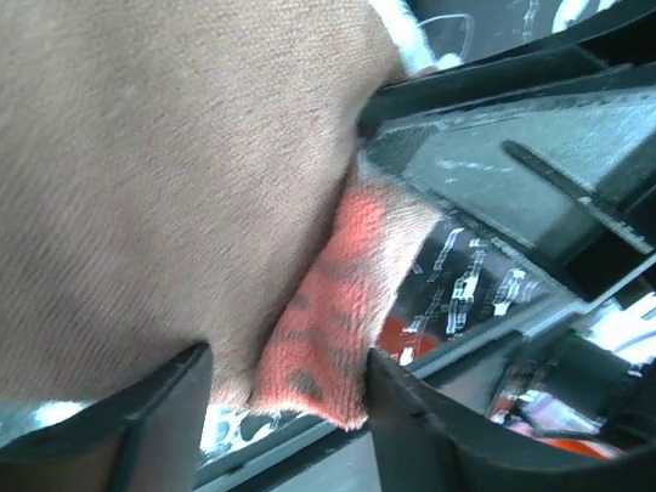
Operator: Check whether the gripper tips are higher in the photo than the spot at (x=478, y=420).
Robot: Yes.
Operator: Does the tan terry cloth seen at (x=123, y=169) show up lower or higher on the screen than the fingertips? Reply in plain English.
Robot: In the image, the tan terry cloth seen at (x=123, y=169) appears higher than the fingertips.
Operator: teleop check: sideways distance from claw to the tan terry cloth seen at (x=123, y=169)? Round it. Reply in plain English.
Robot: The lateral move that lines the hand up with the tan terry cloth seen at (x=123, y=169) is 3 cm left.
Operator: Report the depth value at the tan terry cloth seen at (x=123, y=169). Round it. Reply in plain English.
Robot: Looking through the camera, the tan terry cloth seen at (x=123, y=169) is about 10 cm away.
